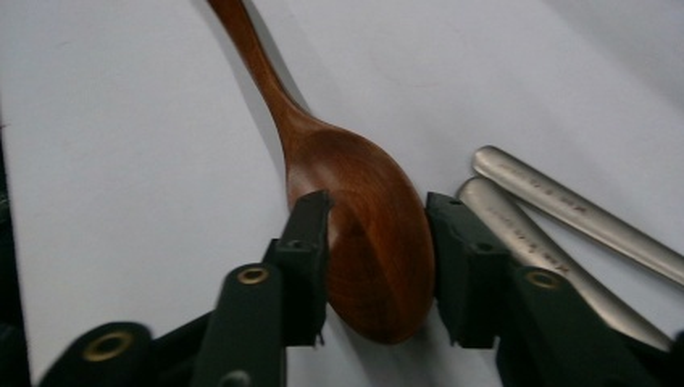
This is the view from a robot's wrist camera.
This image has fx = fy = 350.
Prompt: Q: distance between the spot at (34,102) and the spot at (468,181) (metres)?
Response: 0.182m

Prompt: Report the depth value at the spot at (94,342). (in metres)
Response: 0.050m

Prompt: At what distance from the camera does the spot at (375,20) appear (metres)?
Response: 0.153m

